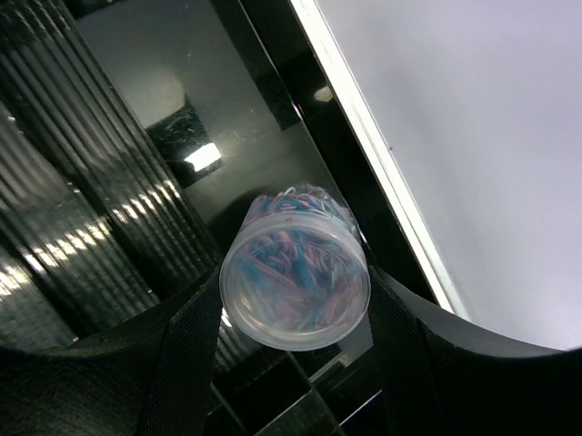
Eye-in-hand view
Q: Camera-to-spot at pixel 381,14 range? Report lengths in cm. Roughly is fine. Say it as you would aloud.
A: twenty centimetres
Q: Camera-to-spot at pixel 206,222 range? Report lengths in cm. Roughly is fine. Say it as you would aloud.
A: twenty centimetres
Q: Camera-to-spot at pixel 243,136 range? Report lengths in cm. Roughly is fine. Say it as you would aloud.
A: twenty centimetres
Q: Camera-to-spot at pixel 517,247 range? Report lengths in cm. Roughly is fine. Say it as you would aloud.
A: twenty-two centimetres
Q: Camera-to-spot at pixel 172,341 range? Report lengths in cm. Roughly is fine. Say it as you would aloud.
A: nine centimetres
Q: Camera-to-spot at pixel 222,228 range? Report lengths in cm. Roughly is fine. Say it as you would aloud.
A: twenty-one centimetres
